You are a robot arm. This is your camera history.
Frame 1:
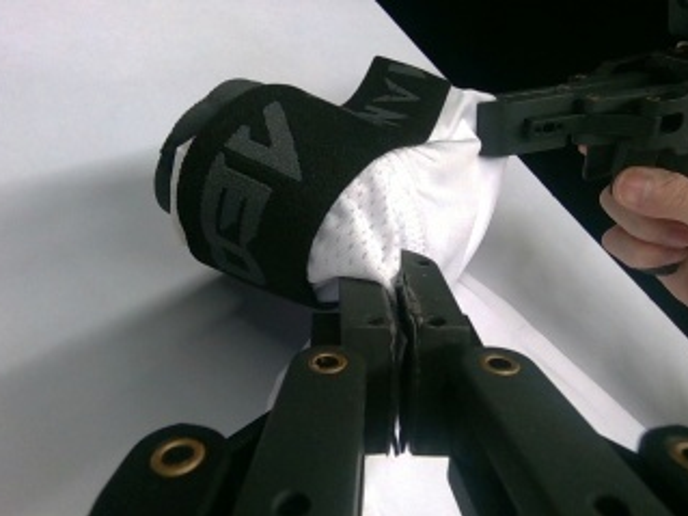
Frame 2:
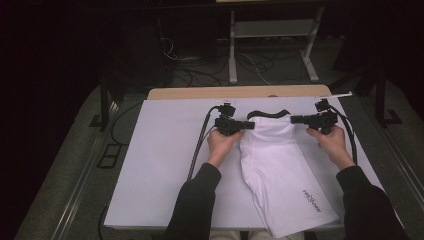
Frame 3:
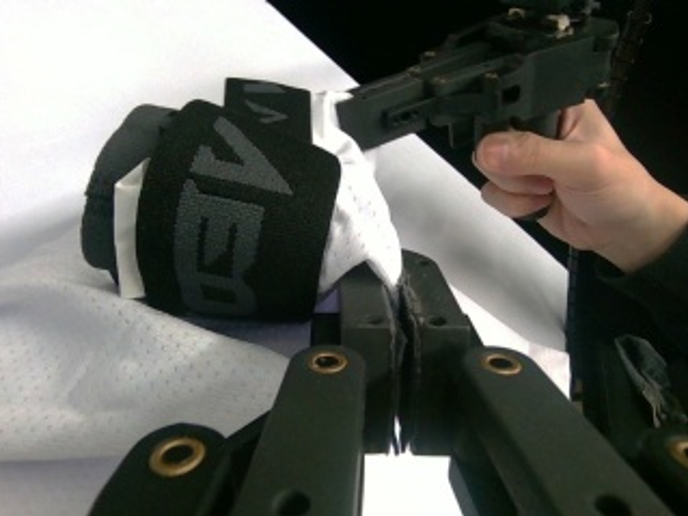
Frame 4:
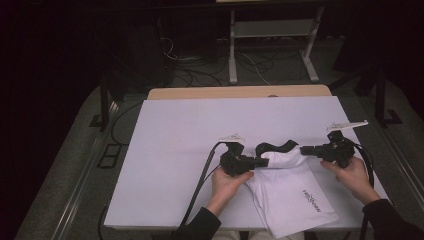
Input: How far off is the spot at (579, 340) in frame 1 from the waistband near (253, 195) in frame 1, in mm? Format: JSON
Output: {"answer_mm": 271}
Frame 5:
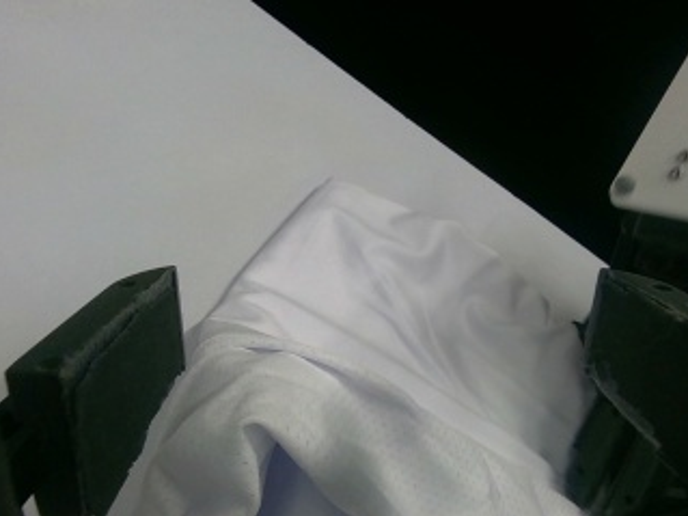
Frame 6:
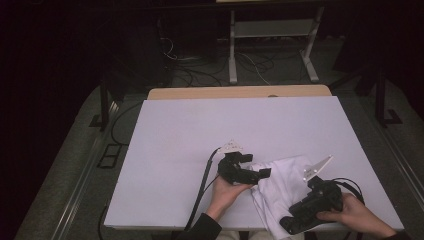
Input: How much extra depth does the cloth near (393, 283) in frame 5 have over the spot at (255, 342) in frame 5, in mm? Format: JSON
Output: {"answer_mm": 72}
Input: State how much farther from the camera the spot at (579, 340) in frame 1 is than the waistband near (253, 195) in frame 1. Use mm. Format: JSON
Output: {"answer_mm": 199}
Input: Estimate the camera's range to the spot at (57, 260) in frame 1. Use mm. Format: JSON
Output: {"answer_mm": 143}
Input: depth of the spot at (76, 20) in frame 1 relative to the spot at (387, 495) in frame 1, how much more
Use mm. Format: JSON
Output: {"answer_mm": 45}
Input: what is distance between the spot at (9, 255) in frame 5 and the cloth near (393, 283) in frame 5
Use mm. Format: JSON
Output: {"answer_mm": 164}
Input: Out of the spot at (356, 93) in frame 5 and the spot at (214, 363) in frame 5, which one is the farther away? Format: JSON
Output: {"answer": "spot at (356, 93) in frame 5"}
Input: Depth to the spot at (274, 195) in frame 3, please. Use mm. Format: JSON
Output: {"answer_mm": 89}
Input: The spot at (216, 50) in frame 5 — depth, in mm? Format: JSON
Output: {"answer_mm": 343}
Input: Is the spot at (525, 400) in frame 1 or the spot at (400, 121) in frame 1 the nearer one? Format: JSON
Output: {"answer": "spot at (525, 400) in frame 1"}
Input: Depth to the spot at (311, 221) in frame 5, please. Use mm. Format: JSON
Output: {"answer_mm": 247}
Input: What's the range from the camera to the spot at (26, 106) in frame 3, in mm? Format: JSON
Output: {"answer_mm": 189}
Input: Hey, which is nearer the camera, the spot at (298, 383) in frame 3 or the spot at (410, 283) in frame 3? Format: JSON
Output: {"answer": "spot at (298, 383) in frame 3"}
